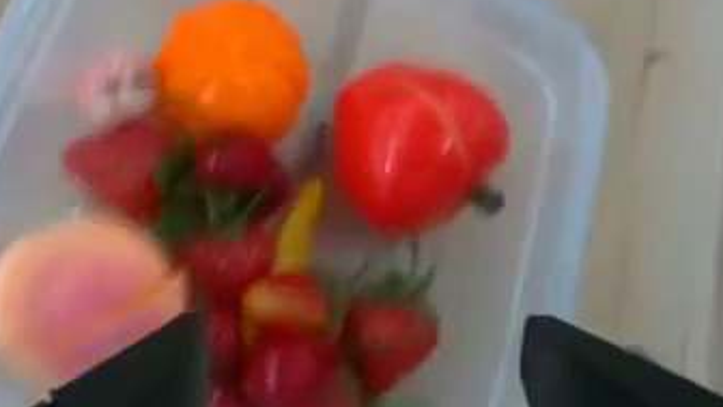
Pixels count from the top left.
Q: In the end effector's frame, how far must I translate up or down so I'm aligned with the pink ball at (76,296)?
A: down: 1 inch
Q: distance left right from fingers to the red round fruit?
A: right: 1 inch
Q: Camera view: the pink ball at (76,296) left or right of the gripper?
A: left
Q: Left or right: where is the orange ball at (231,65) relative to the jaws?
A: left
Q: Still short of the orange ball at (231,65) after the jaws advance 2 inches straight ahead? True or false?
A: true
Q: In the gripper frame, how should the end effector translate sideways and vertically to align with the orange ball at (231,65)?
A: left: 1 inch and up: 1 inch
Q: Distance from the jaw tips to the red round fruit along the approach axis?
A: around 4 inches
